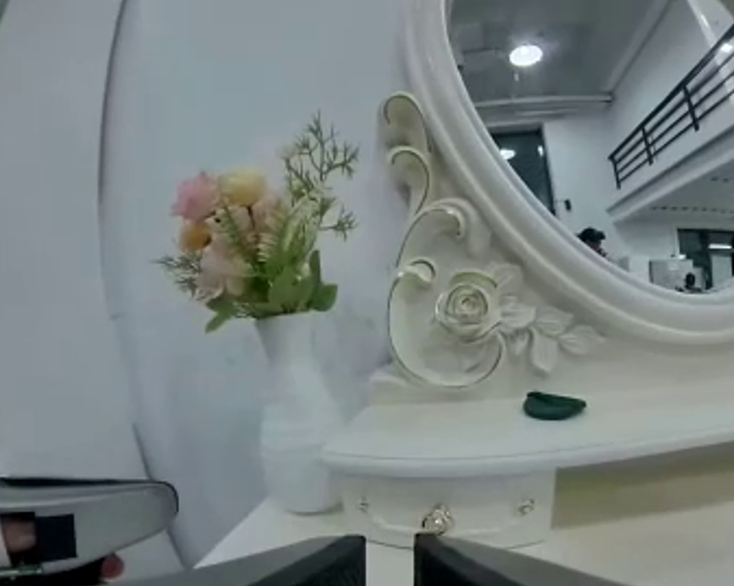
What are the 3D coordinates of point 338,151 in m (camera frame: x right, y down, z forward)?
(-0.021, -0.106, 0.247)

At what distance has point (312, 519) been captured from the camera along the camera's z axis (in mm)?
269

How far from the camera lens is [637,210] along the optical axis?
3.527 metres

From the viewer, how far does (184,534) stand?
1.593ft

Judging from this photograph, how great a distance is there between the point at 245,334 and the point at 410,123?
325mm

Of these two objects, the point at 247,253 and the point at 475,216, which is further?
the point at 475,216

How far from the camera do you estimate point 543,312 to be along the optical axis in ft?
0.960

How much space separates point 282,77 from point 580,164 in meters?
4.549

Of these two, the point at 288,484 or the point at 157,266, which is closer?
the point at 288,484

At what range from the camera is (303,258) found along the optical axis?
26.7 cm

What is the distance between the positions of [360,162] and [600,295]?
29.4 centimetres

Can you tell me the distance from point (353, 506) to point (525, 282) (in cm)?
25.8

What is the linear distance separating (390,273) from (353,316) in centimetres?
6.7

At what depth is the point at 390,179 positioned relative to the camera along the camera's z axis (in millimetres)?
372

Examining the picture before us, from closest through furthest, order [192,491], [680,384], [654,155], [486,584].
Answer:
[486,584]
[680,384]
[192,491]
[654,155]

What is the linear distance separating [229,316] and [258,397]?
18.8 cm

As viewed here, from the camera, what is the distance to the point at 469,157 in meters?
0.304

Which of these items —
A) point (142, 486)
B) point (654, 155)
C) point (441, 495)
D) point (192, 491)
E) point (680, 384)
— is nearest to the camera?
point (142, 486)

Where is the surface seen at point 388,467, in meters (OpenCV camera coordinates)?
(0.014, 0.117, 0.201)

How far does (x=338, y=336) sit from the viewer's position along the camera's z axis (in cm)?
39.0

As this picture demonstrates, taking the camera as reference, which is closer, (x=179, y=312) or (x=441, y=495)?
(x=441, y=495)

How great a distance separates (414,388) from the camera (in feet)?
1.064

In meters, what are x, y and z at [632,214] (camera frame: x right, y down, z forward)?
(3.317, -1.169, 3.553)
